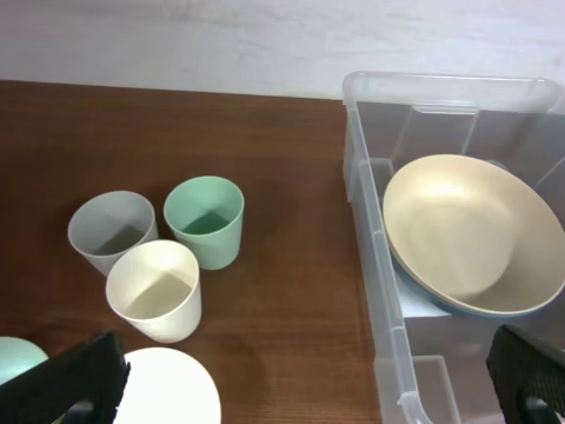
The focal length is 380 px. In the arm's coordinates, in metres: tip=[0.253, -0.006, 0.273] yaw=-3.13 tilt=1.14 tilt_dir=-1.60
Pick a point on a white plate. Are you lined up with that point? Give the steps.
White plate: pixel (171, 395)
Going straight down, the gripper lands: below the image
Gap right in the image ≈ -0.100 m
Gap up in the image ≈ 0.052 m
Image right, in the arm's axes = (cos(yaw), sin(yaw)) = (cos(-3.13), sin(-3.13)) = (-1.000, -0.012)
Image up, in the arm's axes = (-sin(yaw), cos(yaw)) = (0.012, -1.000)
Move = gap right × image right + gap up × image up = -0.100 × (-1.000, -0.012) + 0.052 × (0.012, -1.000) = (0.101, -0.051) m
Goal = tip + move = (0.253, -0.006) + (0.101, -0.051) = (0.354, -0.057) m
Distance to move = √(0.101² + (-0.051)²) = 0.113 m
Lined up (within 0.02 m)? 0.113 ≥ 0.02, so no
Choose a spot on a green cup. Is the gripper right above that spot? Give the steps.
Green cup: pixel (205, 204)
Going straight down, the gripper lands: below the image
Gap right in the image ≈ -0.098 m
Gap up in the image ≈ 0.238 m
Image right, in the arm's axes = (cos(yaw), sin(yaw)) = (cos(-3.13), sin(-3.13)) = (-1.000, -0.012)
Image up, in the arm's axes = (-sin(yaw), cos(yaw)) = (0.012, -1.000)
Move = gap right × image right + gap up × image up = -0.098 × (-1.000, -0.012) + 0.238 × (0.012, -1.000) = (0.101, -0.237) m
Goal = tip + move = (0.253, -0.006) + (0.101, -0.237) = (0.354, -0.243) m
Distance to move = √(0.101² + (-0.237)²) = 0.258 m
Lined up (within 0.02 m)? 0.258 ≥ 0.02, so no
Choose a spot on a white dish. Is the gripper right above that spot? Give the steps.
White dish: pixel (477, 237)
Going straight down, the gripper lands: below the image
Gap right in the image ≈ 0.227 m
Gap up in the image ≈ 0.239 m
Image right, in the arm's axes = (cos(yaw), sin(yaw)) = (cos(-3.13), sin(-3.13)) = (-1.000, -0.012)
Image up, in the arm's axes = (-sin(yaw), cos(yaw)) = (0.012, -1.000)
Move = gap right × image right + gap up × image up = 0.227 × (-1.000, -0.012) + 0.239 × (0.012, -1.000) = (-0.224, -0.242) m
Goal = tip + move = (0.253, -0.006) + (-0.224, -0.242) = (0.029, -0.248) m
Distance to move = √((-0.224)² + (-0.242)²) = 0.330 m
Lined up (within 0.02 m)? 0.330 ≥ 0.02, so no
